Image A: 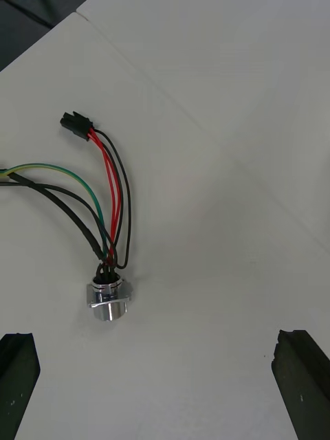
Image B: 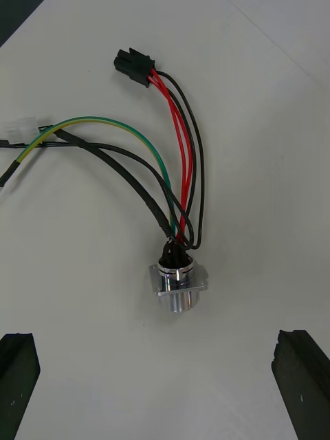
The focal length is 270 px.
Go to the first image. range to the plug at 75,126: 8.7 inches
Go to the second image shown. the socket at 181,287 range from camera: 6.3 inches
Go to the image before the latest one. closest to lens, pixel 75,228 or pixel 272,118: Pixel 75,228
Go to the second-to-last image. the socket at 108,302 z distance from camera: 7.8 inches
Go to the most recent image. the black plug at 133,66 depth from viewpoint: 6.8 inches
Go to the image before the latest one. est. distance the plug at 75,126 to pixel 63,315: 6.0 inches
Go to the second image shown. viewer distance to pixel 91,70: 7.1 inches
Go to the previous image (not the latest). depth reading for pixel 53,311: 8.3 inches
